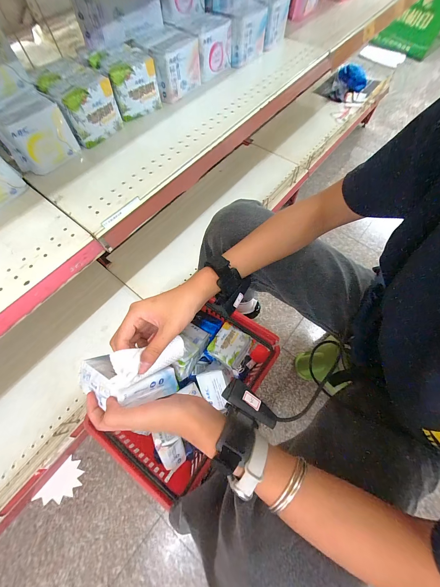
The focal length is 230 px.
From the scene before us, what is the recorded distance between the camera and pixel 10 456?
0.52 metres

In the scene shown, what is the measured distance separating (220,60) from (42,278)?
618 millimetres

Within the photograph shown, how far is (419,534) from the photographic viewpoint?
0.21 m

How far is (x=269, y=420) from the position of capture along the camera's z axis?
0.28 metres

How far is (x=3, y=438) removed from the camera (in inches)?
21.54

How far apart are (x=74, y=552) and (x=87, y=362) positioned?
0.67 meters

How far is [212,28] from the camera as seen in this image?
18.94 inches

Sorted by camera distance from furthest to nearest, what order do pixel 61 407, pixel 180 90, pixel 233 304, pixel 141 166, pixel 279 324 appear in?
pixel 279 324 → pixel 61 407 → pixel 180 90 → pixel 141 166 → pixel 233 304

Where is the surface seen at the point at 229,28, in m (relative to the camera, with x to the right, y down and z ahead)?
(0.021, -0.574, 0.491)

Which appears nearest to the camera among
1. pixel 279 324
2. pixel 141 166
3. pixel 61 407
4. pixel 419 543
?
pixel 419 543

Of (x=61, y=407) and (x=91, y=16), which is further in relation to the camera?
(x=61, y=407)

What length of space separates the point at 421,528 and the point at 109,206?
56.0cm

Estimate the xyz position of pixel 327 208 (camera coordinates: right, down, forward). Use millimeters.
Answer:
(159, -126, 334)

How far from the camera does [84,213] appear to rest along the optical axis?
384 mm

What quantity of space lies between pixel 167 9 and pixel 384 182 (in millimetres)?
598

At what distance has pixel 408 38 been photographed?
4.224 feet

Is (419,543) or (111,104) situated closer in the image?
(419,543)

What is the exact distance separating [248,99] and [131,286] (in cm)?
56.3

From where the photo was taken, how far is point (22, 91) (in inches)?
14.54

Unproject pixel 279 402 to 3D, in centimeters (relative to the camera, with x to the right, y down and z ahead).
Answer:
(19.3, 35.4, 73.0)

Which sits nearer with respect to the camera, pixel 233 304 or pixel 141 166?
pixel 233 304

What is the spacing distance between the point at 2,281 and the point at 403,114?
2224mm

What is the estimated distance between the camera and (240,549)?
230 mm
